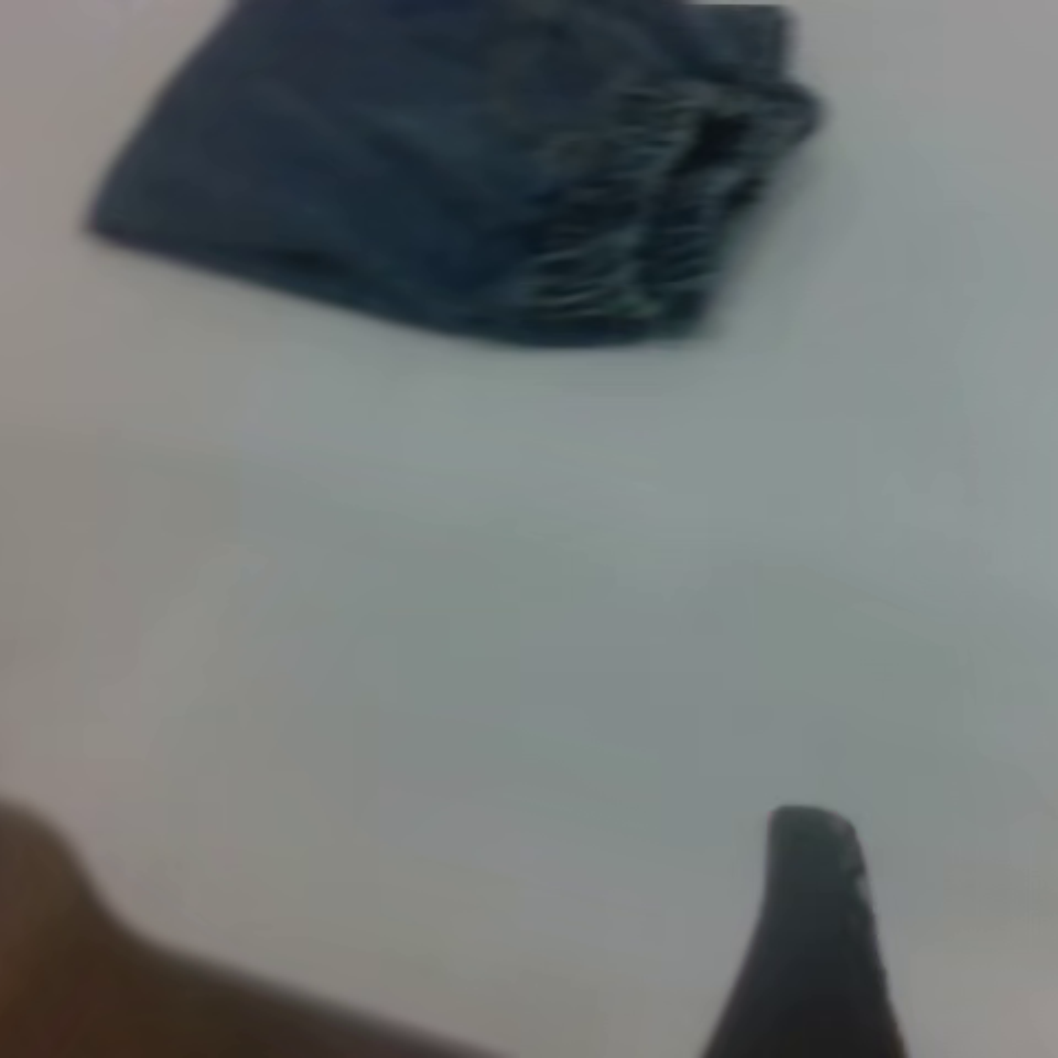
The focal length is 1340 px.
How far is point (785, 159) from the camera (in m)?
0.59
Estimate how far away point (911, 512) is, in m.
0.49
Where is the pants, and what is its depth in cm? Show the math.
Pixel: (466, 166)
Edge pixels: (109, 174), (779, 174)
Span in the image = 779 − 109 = 670 px
Physical span ≈ 27.8 cm
Distance = focal length × physical span ÷ span in the image = 1340 × 27.8 ÷ 670 = 55.6 cm
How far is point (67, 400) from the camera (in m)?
0.52
